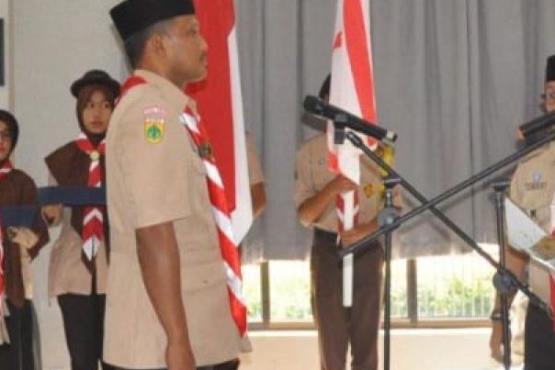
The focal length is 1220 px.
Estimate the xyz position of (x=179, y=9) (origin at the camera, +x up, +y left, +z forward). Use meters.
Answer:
(0.48, 0.27, 3.32)

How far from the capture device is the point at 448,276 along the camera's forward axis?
21.1 ft

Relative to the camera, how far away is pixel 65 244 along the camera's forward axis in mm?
5533

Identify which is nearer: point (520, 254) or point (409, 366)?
point (520, 254)

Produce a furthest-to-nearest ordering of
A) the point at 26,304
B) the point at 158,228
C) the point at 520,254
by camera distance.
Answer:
the point at 26,304, the point at 520,254, the point at 158,228

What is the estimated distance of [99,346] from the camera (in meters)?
5.51

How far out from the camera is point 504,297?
11.1 feet

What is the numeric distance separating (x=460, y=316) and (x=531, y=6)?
1.63 meters

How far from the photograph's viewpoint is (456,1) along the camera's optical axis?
624cm

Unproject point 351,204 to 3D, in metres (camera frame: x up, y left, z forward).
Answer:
(-0.09, -0.33, 5.49)

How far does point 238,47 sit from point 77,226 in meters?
1.31

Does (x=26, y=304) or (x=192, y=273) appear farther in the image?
(x=26, y=304)

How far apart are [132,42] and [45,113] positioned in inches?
117

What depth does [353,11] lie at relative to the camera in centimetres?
496

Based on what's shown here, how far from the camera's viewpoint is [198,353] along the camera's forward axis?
10.7 ft

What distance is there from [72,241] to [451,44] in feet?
7.12

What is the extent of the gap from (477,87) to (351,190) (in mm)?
1147

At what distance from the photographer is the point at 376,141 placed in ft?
18.3

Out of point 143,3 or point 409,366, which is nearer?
point 143,3

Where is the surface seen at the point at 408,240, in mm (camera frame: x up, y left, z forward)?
(-275, -652, 6165)

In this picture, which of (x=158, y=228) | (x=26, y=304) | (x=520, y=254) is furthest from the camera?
(x=26, y=304)

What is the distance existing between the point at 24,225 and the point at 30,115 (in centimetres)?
121

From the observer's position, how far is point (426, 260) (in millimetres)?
6372
